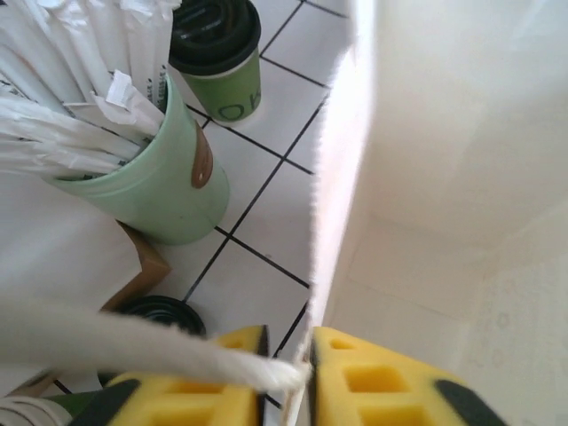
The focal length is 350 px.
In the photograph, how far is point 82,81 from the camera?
0.21 meters

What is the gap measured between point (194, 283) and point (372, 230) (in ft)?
0.58

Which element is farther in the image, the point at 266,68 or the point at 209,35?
the point at 266,68

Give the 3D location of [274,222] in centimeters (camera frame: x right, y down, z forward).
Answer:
(-0.8, 0.7, 35.1)

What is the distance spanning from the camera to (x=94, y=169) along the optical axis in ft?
0.66

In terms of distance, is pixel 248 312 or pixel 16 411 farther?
pixel 248 312

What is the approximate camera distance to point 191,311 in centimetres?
30.7

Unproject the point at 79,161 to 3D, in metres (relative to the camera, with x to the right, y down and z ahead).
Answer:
(-0.114, -0.030, 0.196)

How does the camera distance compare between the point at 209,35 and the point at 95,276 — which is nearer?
the point at 209,35

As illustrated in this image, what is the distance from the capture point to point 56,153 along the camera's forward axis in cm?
18.5

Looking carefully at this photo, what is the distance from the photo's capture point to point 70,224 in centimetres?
33.1

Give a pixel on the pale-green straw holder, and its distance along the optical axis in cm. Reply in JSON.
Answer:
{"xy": [164, 177], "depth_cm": 24.0}

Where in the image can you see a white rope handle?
[134, 341]

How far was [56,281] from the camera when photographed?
313mm

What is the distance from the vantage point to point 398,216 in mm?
302

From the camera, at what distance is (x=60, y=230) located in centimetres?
33.0

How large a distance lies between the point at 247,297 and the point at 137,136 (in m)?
0.18

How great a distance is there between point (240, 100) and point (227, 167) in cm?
7.1

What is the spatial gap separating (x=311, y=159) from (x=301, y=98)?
0.250ft
